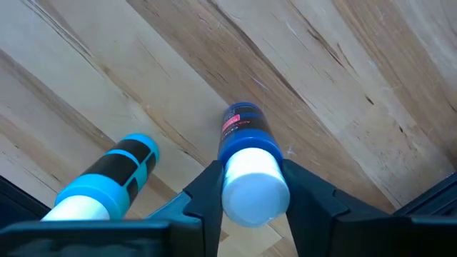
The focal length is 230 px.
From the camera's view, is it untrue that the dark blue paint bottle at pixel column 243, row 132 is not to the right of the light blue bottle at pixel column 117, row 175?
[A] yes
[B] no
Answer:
[A]
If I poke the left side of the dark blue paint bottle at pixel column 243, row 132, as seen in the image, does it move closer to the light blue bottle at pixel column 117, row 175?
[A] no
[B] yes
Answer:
[A]
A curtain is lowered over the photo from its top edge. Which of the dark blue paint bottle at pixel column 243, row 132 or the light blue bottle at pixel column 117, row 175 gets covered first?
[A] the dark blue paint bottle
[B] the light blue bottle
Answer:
[A]
